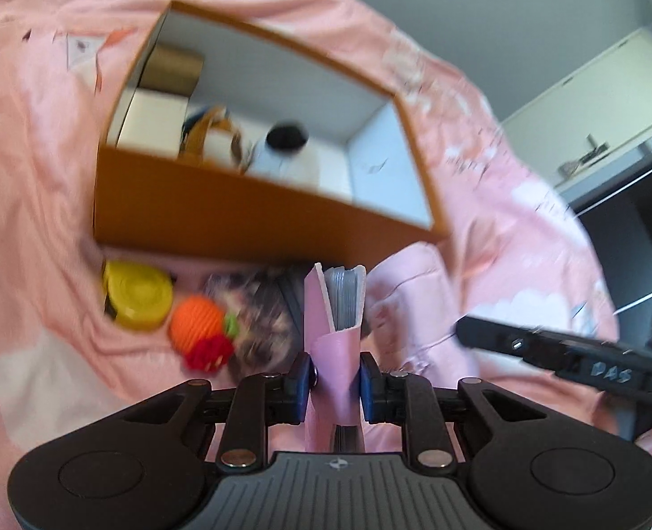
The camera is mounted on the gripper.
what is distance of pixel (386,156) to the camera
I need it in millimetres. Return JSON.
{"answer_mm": 392}
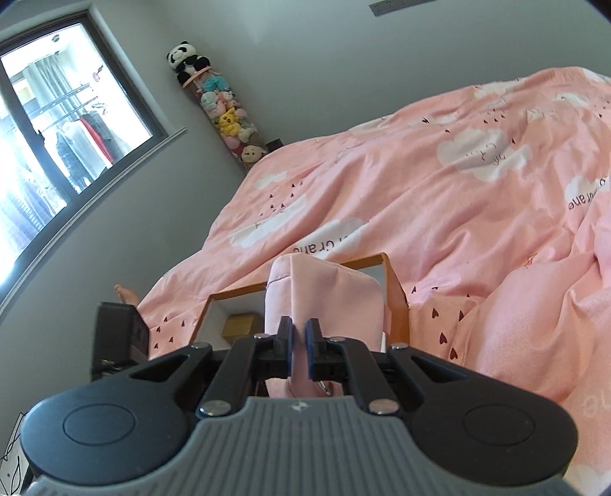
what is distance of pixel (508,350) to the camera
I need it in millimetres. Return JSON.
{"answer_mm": 185}
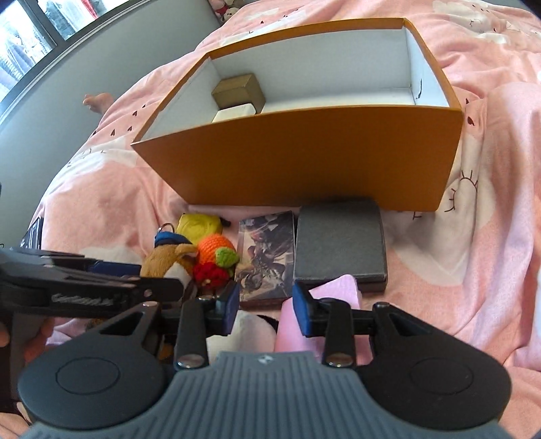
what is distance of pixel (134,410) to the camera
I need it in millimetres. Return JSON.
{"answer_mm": 36}
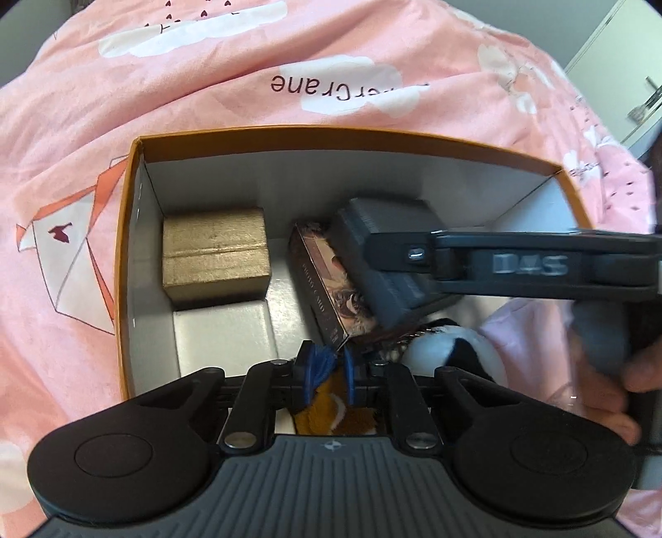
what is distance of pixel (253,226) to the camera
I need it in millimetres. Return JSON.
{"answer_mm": 163}
